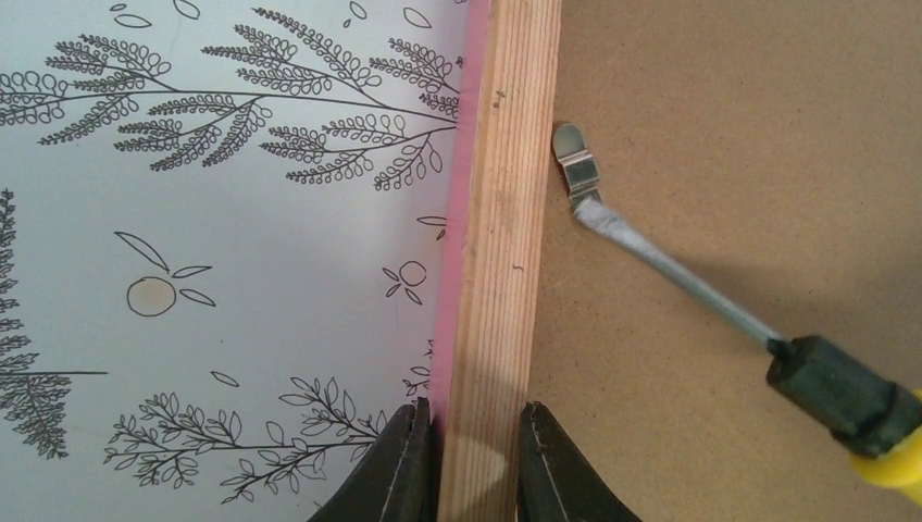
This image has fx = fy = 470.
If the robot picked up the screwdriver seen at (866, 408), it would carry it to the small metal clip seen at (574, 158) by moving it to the left in the frame.
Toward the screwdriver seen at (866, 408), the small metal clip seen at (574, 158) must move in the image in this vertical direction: down.
